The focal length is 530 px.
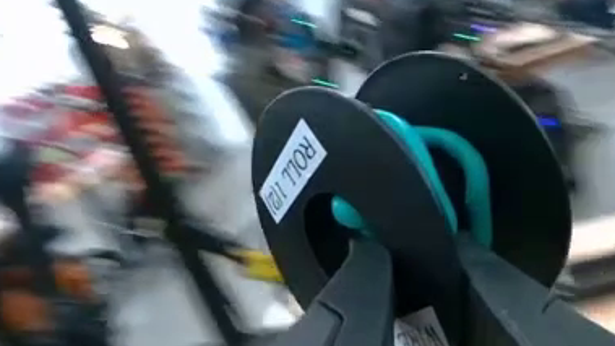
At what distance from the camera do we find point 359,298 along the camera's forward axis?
0.073m

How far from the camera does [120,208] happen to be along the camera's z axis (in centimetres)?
392.4

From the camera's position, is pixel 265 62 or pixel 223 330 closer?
pixel 223 330

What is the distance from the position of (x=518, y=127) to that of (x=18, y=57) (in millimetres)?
4382

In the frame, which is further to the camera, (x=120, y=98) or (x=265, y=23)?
(x=265, y=23)

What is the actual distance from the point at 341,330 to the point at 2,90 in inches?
172.72

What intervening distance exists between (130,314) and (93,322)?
2.553 m

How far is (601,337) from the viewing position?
5.9 centimetres

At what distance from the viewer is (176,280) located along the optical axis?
11.217 ft

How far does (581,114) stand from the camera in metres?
3.517

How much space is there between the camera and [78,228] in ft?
12.651

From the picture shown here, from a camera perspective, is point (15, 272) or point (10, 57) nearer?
point (15, 272)

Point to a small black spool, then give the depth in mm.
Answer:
(409, 210), 88 mm

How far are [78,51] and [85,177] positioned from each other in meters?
3.050

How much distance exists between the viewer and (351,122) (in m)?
0.091

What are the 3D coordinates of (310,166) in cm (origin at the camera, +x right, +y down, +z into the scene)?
(0.1, -0.1, 10.1)

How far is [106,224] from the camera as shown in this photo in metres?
3.884

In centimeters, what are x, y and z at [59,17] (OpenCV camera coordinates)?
(-27.6, -17.5, 61.7)
